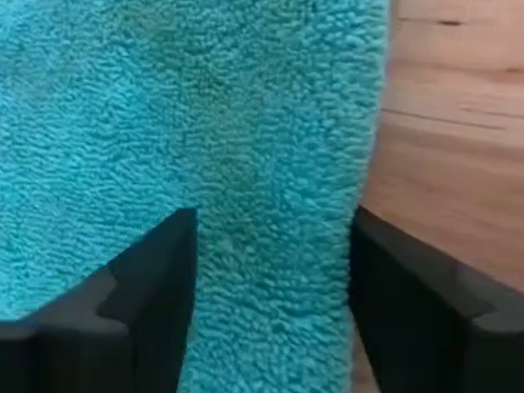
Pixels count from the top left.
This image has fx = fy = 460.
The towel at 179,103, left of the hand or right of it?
Left.
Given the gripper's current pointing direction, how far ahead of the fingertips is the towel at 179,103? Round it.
About 2 cm.
